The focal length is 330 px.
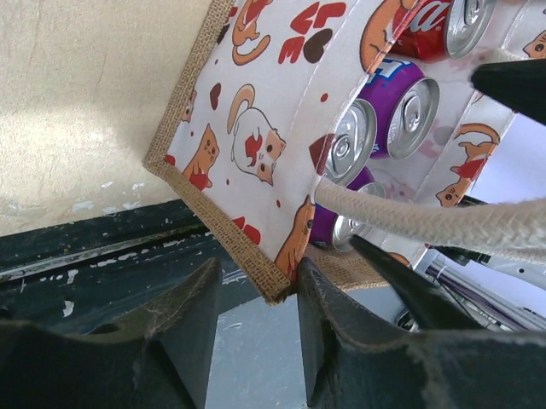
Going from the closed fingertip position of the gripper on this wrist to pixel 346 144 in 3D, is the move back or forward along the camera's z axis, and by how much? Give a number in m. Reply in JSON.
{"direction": "forward", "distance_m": 0.029}

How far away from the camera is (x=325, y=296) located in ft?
0.318

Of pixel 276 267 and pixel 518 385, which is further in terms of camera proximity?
pixel 276 267

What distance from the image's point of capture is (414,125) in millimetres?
213

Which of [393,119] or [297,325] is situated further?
[297,325]

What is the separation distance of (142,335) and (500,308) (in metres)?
0.832

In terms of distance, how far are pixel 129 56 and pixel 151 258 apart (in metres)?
0.153

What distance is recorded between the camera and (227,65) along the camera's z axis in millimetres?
185

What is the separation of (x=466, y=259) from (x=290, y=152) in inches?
16.03

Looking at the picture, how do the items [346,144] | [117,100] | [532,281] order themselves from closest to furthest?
[346,144] → [117,100] → [532,281]

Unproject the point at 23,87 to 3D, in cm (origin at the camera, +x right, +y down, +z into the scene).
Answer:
(-13.2, -6.2, 17.0)

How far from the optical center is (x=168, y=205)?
27.0 cm

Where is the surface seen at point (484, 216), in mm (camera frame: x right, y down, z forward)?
(54, 2, 86)

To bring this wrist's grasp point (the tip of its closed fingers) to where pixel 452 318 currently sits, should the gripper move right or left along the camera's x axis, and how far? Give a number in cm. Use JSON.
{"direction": "right", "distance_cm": 6.4}

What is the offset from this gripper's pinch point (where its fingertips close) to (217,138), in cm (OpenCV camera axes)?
(-2.5, -6.3, 3.7)

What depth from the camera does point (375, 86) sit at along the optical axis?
0.195 meters

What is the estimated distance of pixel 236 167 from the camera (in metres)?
0.169

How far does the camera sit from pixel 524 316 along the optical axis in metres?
0.673

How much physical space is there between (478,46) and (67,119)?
0.263m

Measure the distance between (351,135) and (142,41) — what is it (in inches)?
5.32

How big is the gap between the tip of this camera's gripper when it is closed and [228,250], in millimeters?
20

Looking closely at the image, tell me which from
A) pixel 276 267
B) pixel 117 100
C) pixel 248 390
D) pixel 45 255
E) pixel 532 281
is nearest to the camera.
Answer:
pixel 276 267

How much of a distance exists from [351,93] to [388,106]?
88mm

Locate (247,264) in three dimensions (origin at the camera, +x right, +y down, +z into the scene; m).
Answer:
(-0.013, 0.026, 0.150)

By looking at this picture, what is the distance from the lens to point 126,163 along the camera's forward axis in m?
0.224

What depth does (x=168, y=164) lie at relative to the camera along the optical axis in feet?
0.735
